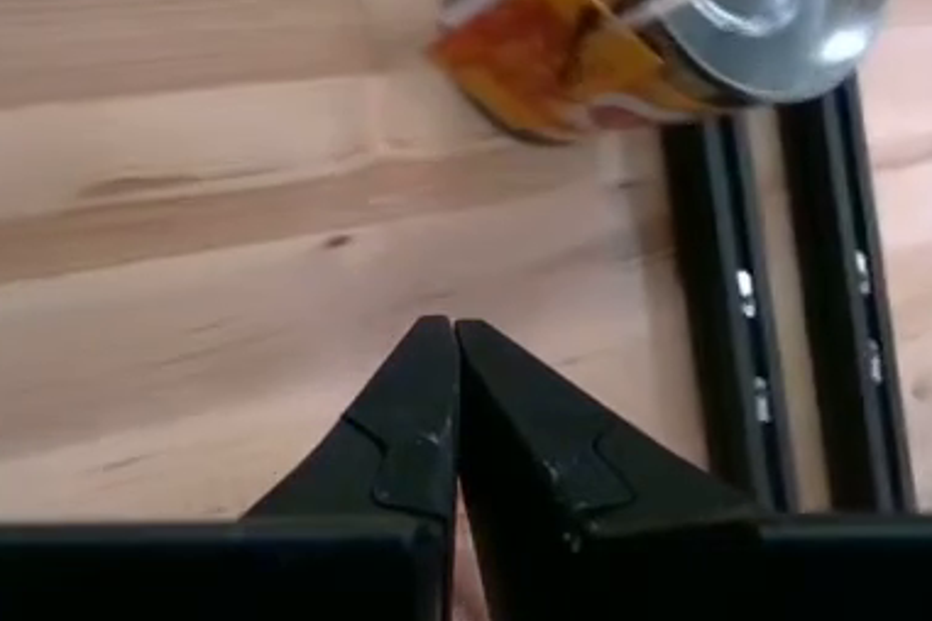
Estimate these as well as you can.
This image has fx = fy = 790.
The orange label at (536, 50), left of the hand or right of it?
The side of the gripper that the orange label at (536, 50) is on is the right.
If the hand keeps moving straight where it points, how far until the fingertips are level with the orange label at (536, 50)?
Moving straight along its axis, the tool tip reaches the level of the orange label at (536, 50) after 11.7 cm.
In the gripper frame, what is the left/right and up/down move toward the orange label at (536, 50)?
The sideways and vertical offset from the gripper's axis to the orange label at (536, 50) is 2.8 cm to the right and 2.2 cm up.
